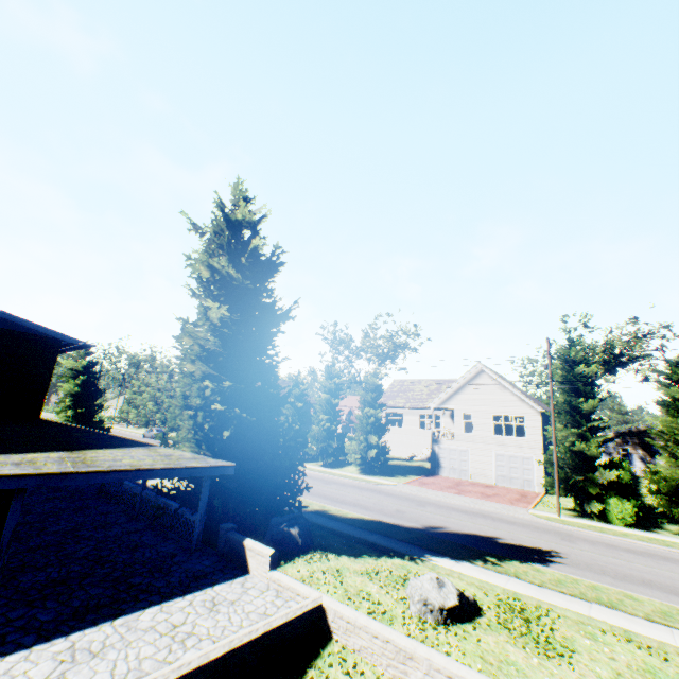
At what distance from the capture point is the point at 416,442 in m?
41.7

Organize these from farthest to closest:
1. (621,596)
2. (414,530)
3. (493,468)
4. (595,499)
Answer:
(493,468) → (595,499) → (414,530) → (621,596)

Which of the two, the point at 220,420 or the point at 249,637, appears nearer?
the point at 249,637

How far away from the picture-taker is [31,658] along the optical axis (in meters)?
6.39

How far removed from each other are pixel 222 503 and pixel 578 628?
11932mm

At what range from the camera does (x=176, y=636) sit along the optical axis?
738 cm

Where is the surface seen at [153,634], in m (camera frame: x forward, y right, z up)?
(7.34, -4.03, -6.39)

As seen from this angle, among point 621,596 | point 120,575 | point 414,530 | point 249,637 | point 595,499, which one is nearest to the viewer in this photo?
point 249,637

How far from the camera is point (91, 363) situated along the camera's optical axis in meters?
31.2

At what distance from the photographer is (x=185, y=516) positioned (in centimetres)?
1285

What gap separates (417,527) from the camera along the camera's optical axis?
17125mm

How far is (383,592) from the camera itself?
33.5 ft

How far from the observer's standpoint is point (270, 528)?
13.3 metres

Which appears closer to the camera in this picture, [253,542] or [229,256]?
[253,542]

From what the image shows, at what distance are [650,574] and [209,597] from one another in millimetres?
16575

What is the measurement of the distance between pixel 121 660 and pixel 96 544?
6.77 meters

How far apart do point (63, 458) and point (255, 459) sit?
7775 millimetres

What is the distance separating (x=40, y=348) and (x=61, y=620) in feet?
30.0

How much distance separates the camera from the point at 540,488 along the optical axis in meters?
28.7

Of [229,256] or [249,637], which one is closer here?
[249,637]

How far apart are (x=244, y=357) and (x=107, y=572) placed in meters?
8.09

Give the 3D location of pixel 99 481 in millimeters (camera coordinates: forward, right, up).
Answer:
(9430, -6674, -3934)

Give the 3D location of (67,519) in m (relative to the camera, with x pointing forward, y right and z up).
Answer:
(13.99, -11.22, -7.41)
